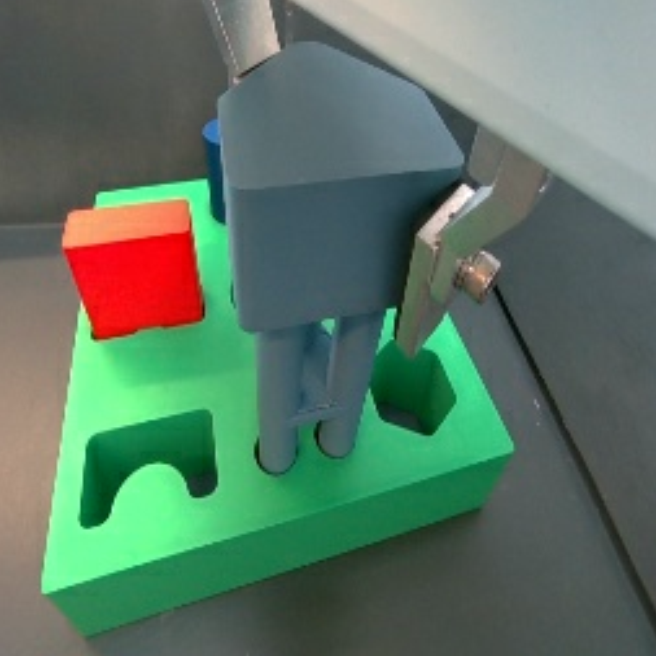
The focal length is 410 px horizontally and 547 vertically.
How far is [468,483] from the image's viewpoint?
0.225 meters

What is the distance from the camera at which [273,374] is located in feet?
0.520

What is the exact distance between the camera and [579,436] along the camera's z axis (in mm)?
278

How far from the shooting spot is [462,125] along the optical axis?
397mm

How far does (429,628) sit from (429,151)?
18.8cm

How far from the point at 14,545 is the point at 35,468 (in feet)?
0.118

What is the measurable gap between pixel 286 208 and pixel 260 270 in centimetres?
1.8

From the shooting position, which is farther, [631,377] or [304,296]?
[631,377]

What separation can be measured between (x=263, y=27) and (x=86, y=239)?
131 mm

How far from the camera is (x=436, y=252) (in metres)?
0.106

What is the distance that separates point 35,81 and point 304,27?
22.4 centimetres

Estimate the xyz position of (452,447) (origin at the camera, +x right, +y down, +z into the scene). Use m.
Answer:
(0.066, 0.048, 0.217)

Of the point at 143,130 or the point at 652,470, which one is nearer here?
the point at 652,470

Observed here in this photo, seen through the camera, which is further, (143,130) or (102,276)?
(143,130)

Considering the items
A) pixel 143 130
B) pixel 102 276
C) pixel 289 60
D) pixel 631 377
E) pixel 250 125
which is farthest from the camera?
pixel 143 130

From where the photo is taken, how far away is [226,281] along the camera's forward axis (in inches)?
10.66

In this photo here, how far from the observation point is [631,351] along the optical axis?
0.273m

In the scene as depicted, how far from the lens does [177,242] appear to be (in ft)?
0.709

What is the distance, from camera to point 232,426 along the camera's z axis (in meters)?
0.212

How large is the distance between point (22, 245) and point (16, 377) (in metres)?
0.120

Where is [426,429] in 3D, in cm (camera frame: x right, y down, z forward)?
(6.6, 5.1, 27.3)

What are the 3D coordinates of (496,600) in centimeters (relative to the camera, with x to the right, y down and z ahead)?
(9.4, 11.4, 22.6)

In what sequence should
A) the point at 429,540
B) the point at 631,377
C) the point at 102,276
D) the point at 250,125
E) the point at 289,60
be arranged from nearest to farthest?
the point at 250,125
the point at 289,60
the point at 102,276
the point at 429,540
the point at 631,377
